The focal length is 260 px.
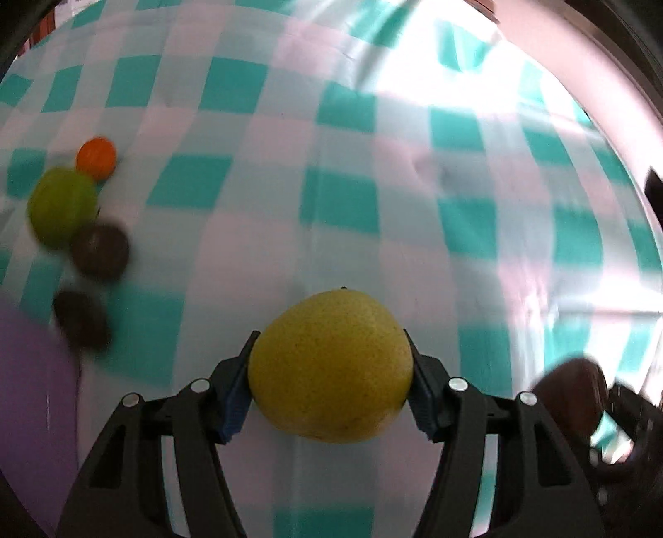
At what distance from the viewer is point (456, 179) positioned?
206mm

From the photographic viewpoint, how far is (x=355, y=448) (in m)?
0.11

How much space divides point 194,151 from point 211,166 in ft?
0.09

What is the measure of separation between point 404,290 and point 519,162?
0.716 feet

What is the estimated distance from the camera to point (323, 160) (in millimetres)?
181

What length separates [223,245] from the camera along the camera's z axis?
0.14 metres

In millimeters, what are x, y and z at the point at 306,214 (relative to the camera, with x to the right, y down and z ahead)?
(-16, -39, 160)

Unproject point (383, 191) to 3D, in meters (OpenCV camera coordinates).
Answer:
(0.039, -0.063, 0.183)

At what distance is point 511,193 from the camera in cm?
20.5

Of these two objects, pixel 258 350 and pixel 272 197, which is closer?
pixel 258 350

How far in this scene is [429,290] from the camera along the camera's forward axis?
158 mm

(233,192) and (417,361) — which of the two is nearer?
(417,361)

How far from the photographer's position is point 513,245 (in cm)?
19.7

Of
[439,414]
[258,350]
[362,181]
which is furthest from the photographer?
[362,181]

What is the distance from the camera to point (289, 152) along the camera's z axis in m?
0.18

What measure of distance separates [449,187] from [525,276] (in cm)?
11.3

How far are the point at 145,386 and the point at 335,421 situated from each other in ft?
0.35
